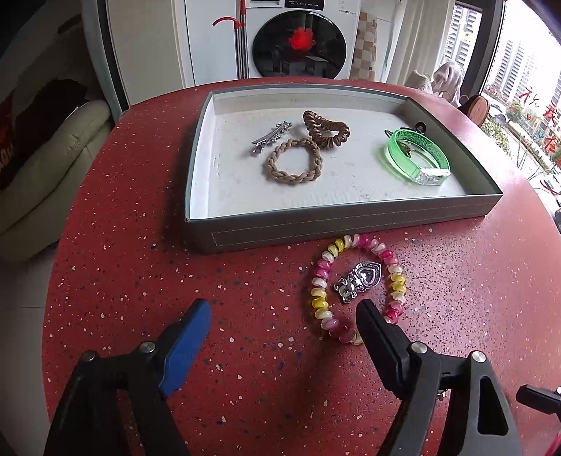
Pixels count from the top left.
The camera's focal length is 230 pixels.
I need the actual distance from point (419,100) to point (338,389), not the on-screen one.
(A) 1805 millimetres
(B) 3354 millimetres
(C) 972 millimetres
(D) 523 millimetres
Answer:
(D)
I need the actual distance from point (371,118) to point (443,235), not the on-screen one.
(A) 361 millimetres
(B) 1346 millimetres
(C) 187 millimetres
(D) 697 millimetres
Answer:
(C)
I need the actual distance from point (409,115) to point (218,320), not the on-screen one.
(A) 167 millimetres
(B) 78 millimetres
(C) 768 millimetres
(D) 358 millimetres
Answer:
(D)
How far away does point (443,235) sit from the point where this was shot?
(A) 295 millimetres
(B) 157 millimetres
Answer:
(B)
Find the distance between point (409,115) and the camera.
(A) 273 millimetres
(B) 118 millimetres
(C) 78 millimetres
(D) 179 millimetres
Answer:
(A)
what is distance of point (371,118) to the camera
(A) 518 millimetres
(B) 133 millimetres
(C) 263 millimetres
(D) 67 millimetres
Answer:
(C)
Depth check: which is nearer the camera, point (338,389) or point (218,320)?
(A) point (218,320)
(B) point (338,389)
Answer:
(B)
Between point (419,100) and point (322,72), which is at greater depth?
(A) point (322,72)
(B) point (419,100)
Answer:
(A)
